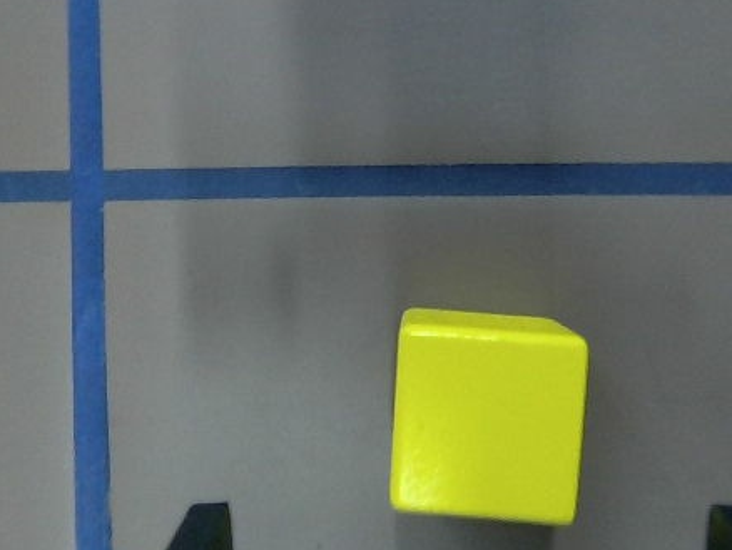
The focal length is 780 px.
Q1. Judging from the image, how far is the spot at pixel 194,151 from the spot at pixel 226,211 in meters? Roughly is fine. Reply in plain English.
A1. In the real scene, the spot at pixel 194,151 and the spot at pixel 226,211 are separated by 0.02 m, point to point.

Q2. what is distance of the spot at pixel 507,387 to the camera
Report lengths in meters. Roughly is fine. Reply in plain English.
A2. The depth of the spot at pixel 507,387 is 0.20 m.

Q3. The spot at pixel 462,303 is how far from the spot at pixel 540,12 in meters? Roughly is fine. Reply in plain English.
A3. A straight line from the spot at pixel 540,12 to the spot at pixel 462,303 would be 0.10 m long.

Q4. Need the closer of the spot at pixel 462,303 and the spot at pixel 405,407 to the camera. Reply in plain English.
A4. Of the spot at pixel 405,407 and the spot at pixel 462,303, the one nearer the lens is the spot at pixel 405,407.

Q5. Need depth of the spot at pixel 540,12 from the camera. Report lengths in meters. Roughly is fine. Reply in plain English.
A5. From the viewpoint of this photo, the spot at pixel 540,12 is 0.24 m away.

Q6. Looking at this photo, what's the depth of the spot at pixel 194,151 in meters? Roughly is fine. Reply in plain English.
A6. Along the camera's viewing axis, the spot at pixel 194,151 is 0.26 m out.

Q7. Find the real distance, not the image one, between the spot at pixel 507,387 and the spot at pixel 405,407. Report lengths in meters. Roughly is fine. Reply in plain English.
A7. The actual distance between the spot at pixel 507,387 and the spot at pixel 405,407 is close to 0.03 m.

